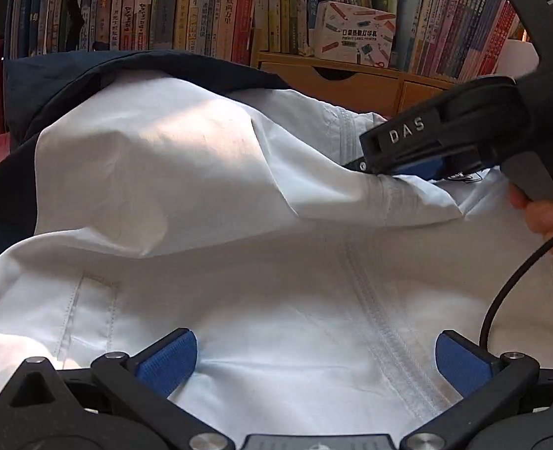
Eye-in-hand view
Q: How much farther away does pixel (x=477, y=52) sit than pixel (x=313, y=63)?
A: Roughly 8.6 centimeters.
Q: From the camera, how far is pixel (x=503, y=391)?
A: Roughly 6.6 centimeters.
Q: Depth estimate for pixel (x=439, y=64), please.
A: Roughly 59.5 centimeters.
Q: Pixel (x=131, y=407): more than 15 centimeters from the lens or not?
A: No.
